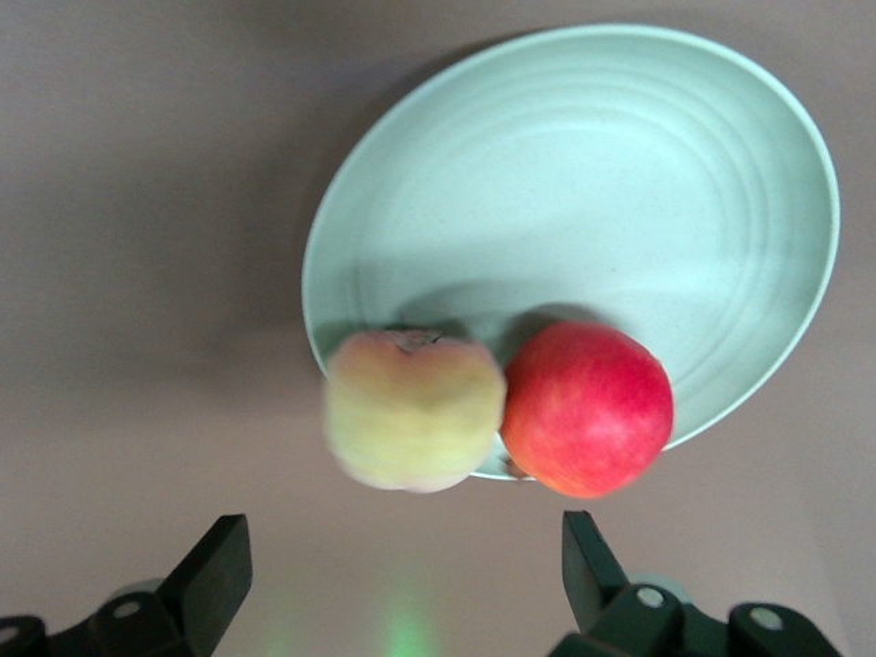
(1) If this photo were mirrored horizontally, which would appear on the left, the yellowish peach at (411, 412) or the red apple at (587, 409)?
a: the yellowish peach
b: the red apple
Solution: b: the red apple
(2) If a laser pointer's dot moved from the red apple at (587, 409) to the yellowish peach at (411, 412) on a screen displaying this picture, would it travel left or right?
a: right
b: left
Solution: b: left
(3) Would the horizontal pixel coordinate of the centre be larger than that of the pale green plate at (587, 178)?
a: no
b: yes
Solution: a: no
